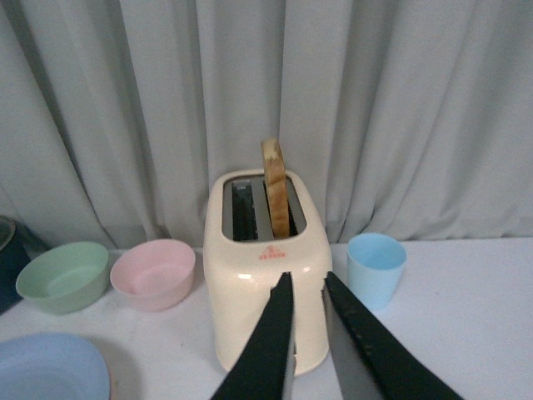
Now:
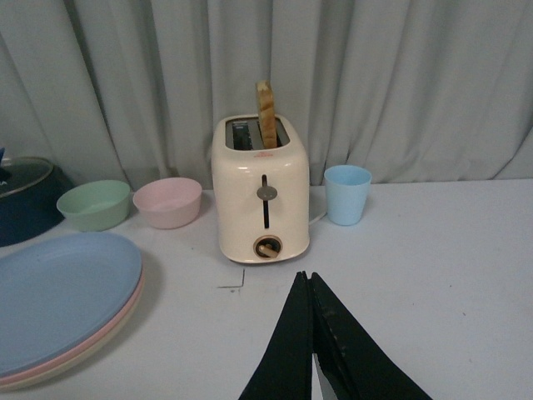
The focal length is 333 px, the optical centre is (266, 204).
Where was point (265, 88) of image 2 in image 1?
[274, 156]
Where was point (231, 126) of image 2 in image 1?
[230, 188]
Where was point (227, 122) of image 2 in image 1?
[226, 183]
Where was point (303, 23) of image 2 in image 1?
[323, 64]
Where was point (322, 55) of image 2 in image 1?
[346, 100]
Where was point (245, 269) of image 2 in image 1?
hidden
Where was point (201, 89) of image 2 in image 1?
[194, 141]
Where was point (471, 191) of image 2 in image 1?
[521, 254]
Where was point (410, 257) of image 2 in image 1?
[460, 366]
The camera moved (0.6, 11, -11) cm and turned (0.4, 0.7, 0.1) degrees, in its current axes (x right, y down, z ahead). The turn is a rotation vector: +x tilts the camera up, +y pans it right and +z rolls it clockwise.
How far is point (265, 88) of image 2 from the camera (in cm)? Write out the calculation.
In image 1: (274, 156)
Lens distortion: small
With the camera's turn undone = (274, 156) rotated by (-0.4, -0.7, -0.1) degrees = (270, 158)
Disparity in y = 158 - 88 = 70 px
Pixels from centre = 158 - 204 = -46 px
Depth = (focal length · move down - pixels from centre · move ahead) / disparity = (333 · 11 - (-46) · (-11)) / 70 = (3663 - 506) / 70 = 3157 / 70 = 45.1 cm
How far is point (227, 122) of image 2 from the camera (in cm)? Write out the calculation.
In image 1: (226, 183)
Lens distortion: small
With the camera's turn undone = (226, 183) rotated by (-0.4, -0.7, -0.1) degrees = (222, 185)
Disparity in y = 185 - 122 = 63 px
Pixels from centre = 185 - 204 = -19 px
Depth = (focal length · move down - pixels from centre · move ahead) / disparity = (333 · 11 - (-19) · (-11)) / 63 = (3663 - 209) / 63 = 3454 / 63 = 54.8 cm
